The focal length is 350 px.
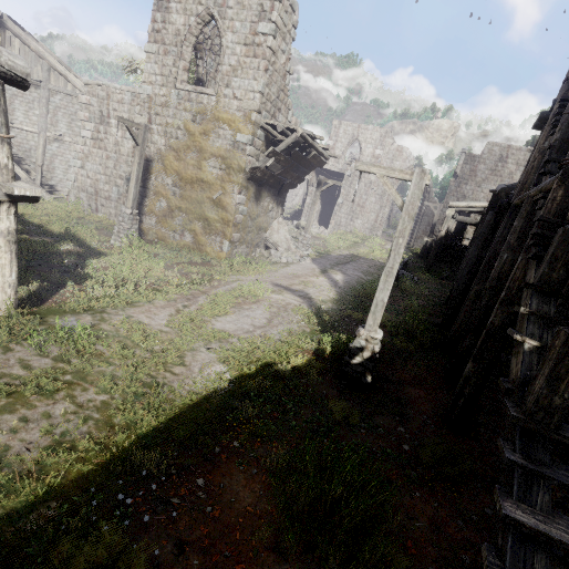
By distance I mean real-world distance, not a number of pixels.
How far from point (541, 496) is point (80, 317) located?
833 cm

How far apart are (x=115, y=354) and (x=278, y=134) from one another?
14.0 metres

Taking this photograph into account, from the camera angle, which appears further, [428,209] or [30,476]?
[428,209]

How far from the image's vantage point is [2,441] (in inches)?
166

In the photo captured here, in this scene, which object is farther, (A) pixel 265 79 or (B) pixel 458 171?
(B) pixel 458 171

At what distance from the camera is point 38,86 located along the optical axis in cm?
2341

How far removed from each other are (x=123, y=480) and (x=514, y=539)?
13.5 feet

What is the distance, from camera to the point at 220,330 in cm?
868

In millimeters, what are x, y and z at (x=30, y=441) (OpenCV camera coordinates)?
(-3054, 1892, 4299)

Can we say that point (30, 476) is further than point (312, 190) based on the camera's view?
No

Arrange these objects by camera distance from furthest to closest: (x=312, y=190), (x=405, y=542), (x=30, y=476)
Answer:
(x=312, y=190) > (x=405, y=542) > (x=30, y=476)

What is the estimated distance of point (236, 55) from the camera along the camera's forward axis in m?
15.0

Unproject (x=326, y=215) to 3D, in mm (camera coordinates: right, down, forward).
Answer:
(4616, -7542, 38939)

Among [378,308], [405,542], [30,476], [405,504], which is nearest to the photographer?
[30,476]

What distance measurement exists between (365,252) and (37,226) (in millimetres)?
20409

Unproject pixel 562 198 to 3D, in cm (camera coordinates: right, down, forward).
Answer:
(472, -145, 592)

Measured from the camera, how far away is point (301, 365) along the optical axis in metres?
8.03

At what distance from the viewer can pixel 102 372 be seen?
6.05m

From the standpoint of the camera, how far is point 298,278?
16.0 metres

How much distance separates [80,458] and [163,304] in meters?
5.53

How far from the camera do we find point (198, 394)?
6.03m

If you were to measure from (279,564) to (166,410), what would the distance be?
277 cm

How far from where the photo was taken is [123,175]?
19270 millimetres
